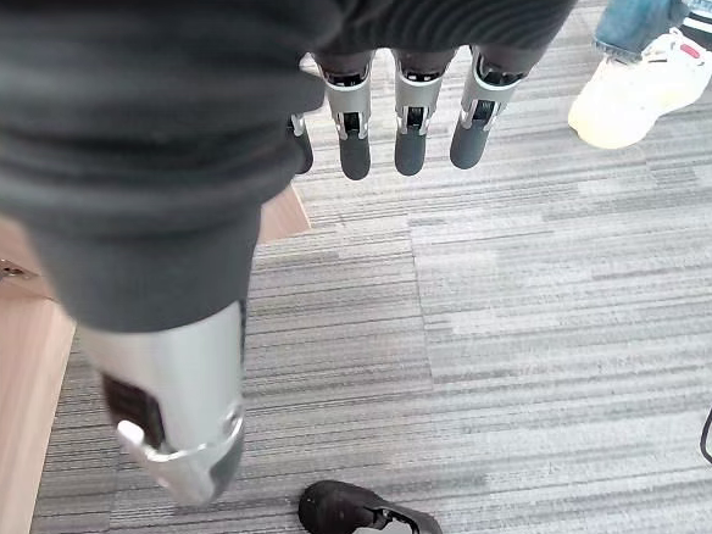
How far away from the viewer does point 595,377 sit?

Approx. 54.4 centimeters

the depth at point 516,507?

Approx. 49.0 centimeters

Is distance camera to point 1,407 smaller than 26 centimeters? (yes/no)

No

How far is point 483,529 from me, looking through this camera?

Approx. 48.2 centimeters

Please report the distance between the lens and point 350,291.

Approx. 59.8 centimeters

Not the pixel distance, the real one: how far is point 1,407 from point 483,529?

Approx. 65.2 centimeters

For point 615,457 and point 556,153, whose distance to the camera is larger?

Point 556,153

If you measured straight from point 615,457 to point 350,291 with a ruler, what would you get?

Approx. 40.8 centimeters

